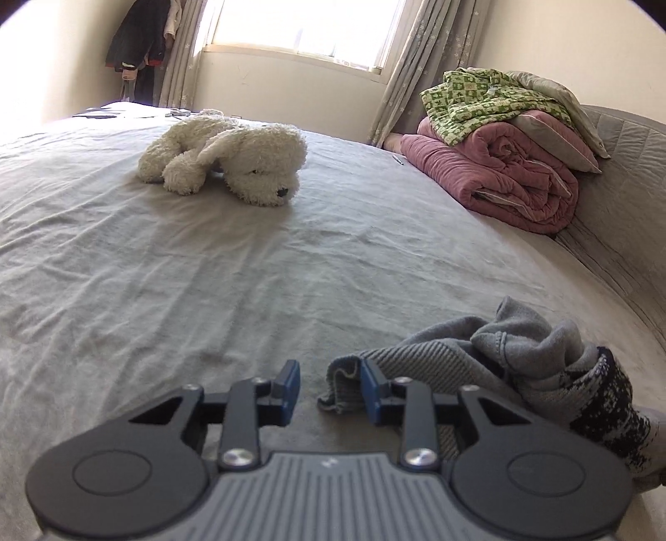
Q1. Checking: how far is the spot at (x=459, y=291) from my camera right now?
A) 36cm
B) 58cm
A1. A

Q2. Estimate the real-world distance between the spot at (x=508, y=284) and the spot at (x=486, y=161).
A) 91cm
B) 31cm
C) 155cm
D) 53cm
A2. D

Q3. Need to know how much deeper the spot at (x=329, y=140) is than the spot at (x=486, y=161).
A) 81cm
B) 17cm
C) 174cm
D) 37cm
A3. D

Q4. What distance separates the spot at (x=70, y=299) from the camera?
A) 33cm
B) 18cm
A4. B

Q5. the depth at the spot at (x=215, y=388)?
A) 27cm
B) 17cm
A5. B

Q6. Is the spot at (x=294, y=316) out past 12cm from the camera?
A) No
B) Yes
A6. B

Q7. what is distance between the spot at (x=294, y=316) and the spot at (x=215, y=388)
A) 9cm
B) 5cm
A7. A

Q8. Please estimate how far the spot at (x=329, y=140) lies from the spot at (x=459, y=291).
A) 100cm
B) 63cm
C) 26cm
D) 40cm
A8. A

